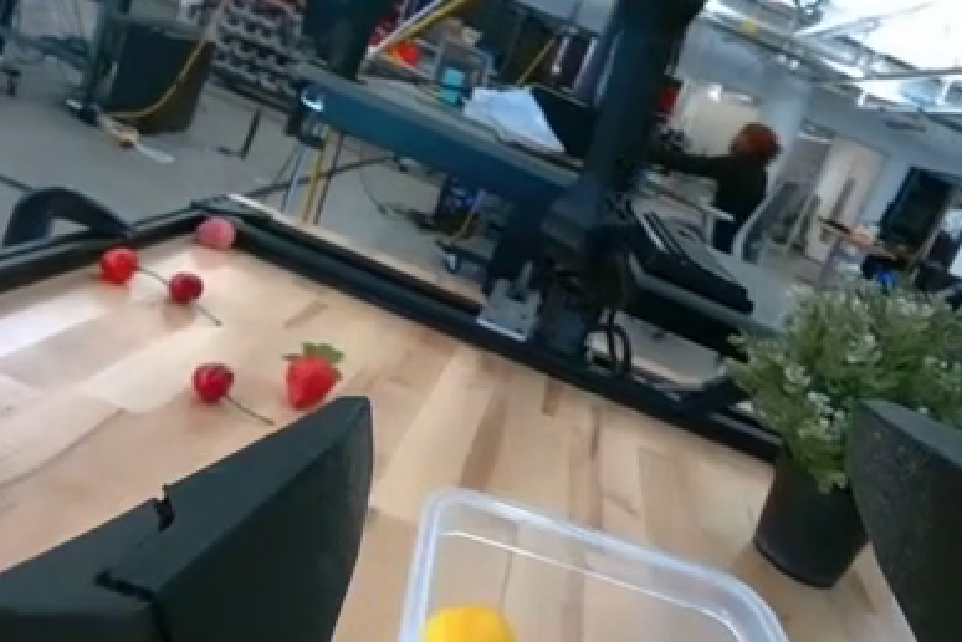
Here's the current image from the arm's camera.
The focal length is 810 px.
<question>What is the forward (approach-axis) distance from the jaw tips to the red fruit near column 212, row 379, in meters?</question>
<answer>0.348 metres</answer>
<question>need to line the fingers up with the red fruit near column 212, row 379, which way, left or right?</question>
<answer>left</answer>
